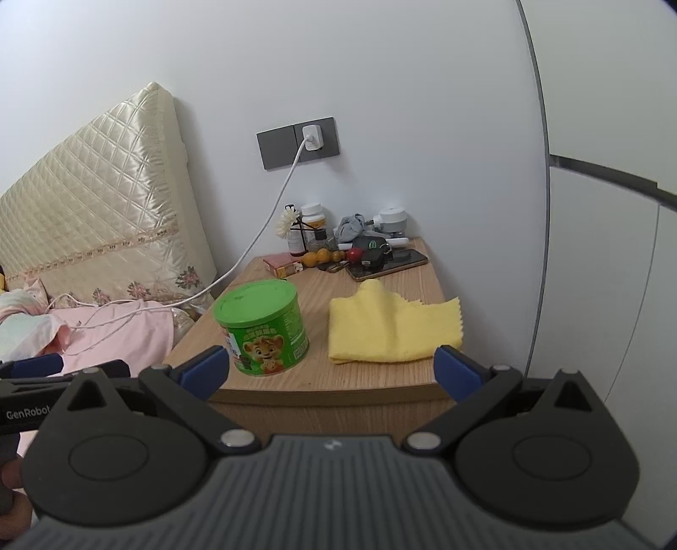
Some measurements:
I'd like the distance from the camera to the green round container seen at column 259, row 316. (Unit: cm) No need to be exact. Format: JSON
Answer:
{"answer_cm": 32}
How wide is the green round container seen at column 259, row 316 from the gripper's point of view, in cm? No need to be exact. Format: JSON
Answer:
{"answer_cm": 9}
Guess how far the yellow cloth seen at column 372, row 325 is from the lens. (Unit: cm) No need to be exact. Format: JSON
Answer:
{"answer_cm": 36}
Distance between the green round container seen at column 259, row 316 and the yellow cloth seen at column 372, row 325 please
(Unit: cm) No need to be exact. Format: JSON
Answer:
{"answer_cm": 13}
